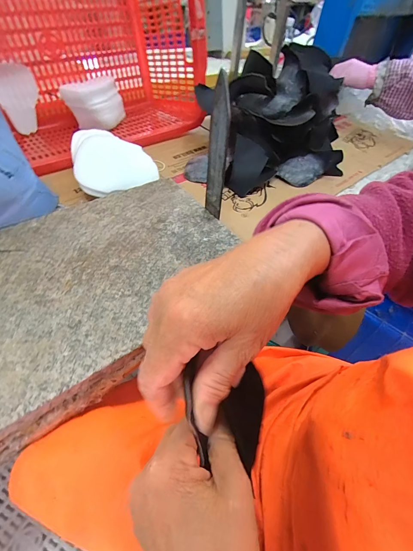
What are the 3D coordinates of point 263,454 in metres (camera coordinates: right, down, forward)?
(0.069, 0.219, 0.331)

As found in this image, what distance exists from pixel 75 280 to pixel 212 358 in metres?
0.29

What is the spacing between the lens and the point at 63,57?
0.70 metres

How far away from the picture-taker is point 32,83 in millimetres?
679

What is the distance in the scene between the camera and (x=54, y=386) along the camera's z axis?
28.9 centimetres

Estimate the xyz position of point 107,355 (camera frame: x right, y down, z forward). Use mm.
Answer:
(-115, 93, 316)

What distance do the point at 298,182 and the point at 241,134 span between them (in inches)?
6.62

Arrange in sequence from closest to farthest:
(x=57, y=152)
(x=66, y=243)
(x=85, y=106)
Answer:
(x=66, y=243) → (x=57, y=152) → (x=85, y=106)

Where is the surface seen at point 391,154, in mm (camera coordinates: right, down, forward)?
(509, -332, 748)

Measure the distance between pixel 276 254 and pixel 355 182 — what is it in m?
0.62

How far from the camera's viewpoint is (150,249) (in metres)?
0.43

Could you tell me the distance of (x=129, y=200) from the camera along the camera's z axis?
499mm

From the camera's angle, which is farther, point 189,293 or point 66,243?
point 66,243

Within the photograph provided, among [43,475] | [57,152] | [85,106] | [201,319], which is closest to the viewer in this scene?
[201,319]

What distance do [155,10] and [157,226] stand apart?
634 mm

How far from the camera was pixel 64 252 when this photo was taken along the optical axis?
409 millimetres

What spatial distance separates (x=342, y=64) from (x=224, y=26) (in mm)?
727

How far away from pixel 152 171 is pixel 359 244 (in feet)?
1.60

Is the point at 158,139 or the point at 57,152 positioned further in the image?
the point at 158,139

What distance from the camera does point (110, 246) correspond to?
16.63 inches

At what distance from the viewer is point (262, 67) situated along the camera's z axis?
0.59 meters

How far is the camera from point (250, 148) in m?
0.61

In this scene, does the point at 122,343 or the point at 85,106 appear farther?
the point at 85,106
